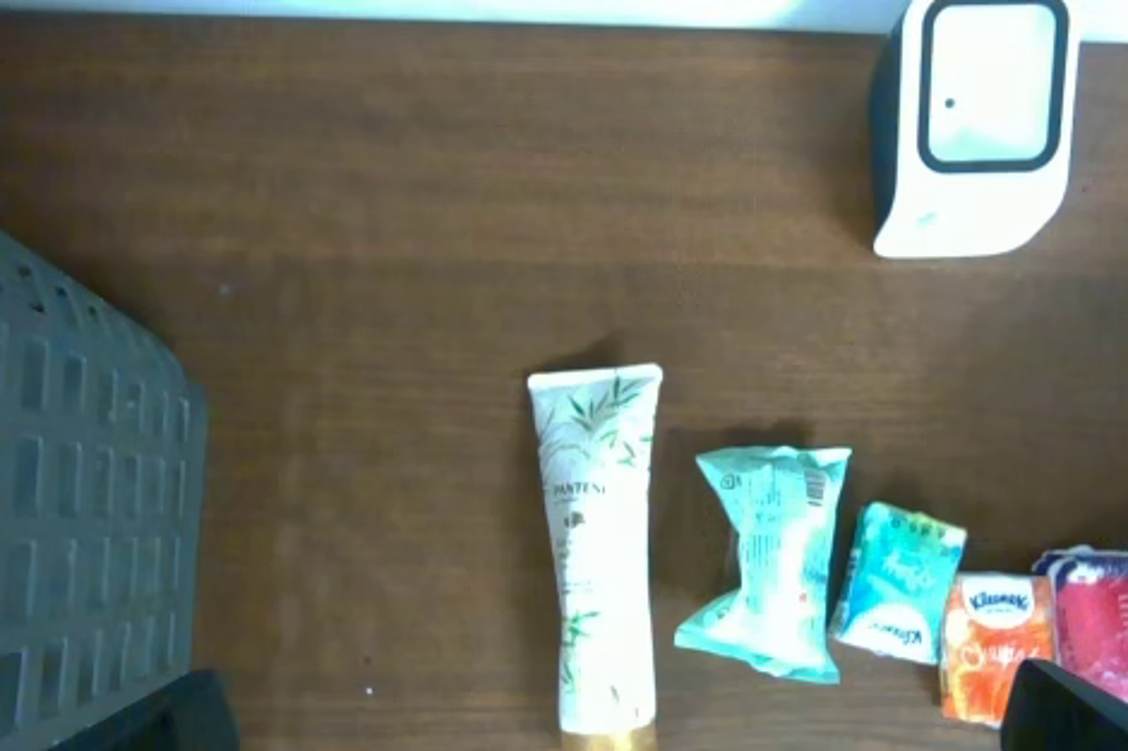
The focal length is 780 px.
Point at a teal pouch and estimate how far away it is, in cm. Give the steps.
Location: (776, 483)
Edge pixels: (756, 667), (768, 447)
Span in the image = √((768 − 756)² + (667 − 447)²) = 220 px
True span ≈ 11.2 cm
Distance from the camera = focal length × true span / span in the image = 780 × 11.2 / 220 = 39.7 cm
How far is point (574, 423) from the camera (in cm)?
41.3
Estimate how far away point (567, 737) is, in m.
0.38
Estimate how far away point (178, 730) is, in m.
0.08
